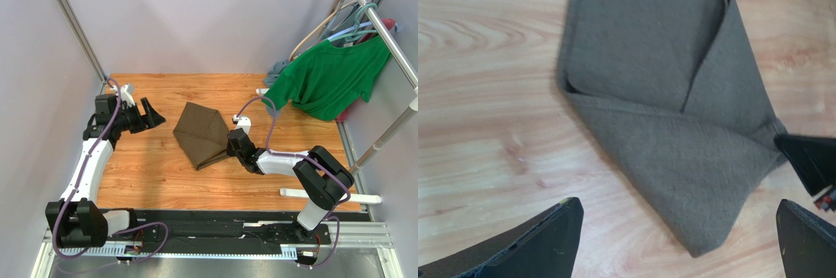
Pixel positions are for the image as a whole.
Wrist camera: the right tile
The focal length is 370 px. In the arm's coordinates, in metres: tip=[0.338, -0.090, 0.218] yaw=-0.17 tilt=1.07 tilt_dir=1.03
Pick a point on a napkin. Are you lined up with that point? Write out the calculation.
Napkin: at (671, 114)
Spot straight below the gripper: (546, 198)
Error right in the picture ≈ 0.121 m
Error up in the picture ≈ 0.088 m
Picture right, in the arm's axes = (cos(yaw), sin(yaw)) = (cos(-0.17), sin(-0.17)) = (0.986, -0.169)
Picture up, in the arm's axes = (-sin(yaw), cos(yaw)) = (0.169, 0.986)
Move = error right × picture right + error up × picture up = 0.121 × (0.986, -0.169) + 0.088 × (0.169, 0.986) = (0.134, 0.066) m
Target = tip + move = (0.338, -0.090) + (0.134, 0.066) = (0.472, -0.024) m
Length of the move = √(0.134² + 0.066²) = 0.149 m
Lined up (within 0.02 m)? 0.149 ≥ 0.02, so no
